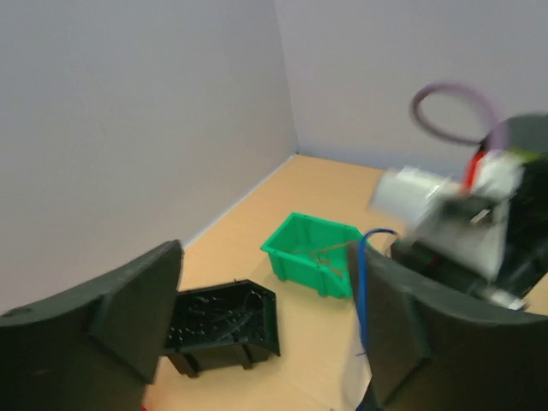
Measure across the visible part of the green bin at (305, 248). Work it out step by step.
Actual size ~ 13.1 cm
Edges: (303, 284), (319, 218)
Size in the image = sqrt((319 - 303)**2 + (284 - 218)**2) = 68 px
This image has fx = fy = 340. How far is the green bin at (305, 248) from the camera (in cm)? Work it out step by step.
Depth = focal length * actual size / size in the image = 340 * 13.1 / 68 = 65.5 cm
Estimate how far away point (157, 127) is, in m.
0.669
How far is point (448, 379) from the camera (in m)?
0.065
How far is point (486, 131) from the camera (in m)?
0.719
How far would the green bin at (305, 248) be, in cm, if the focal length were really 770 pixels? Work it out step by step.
Depth = focal length * actual size / size in the image = 770 * 13.1 / 68 = 148.3 cm
